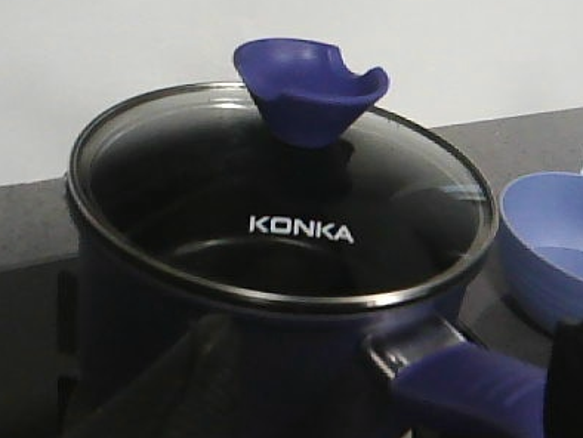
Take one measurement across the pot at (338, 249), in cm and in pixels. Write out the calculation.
Real size ≈ 15.1 cm
Opposite edges: (81, 275), (491, 244)
Size in pixels = √((491 − 81)² + (275 − 244)²) = 411 px
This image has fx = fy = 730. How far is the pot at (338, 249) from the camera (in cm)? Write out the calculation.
Distance from the camera = focal length × real size / size in pixels = 730 × 15.1 / 411 = 26.8 cm
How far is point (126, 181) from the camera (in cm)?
26.4
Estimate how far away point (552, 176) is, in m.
0.537
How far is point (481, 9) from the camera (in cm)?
69.8
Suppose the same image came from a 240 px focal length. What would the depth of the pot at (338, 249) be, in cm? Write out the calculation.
Distance from the camera = focal length × real size / size in pixels = 240 × 15.1 / 411 = 8.8 cm
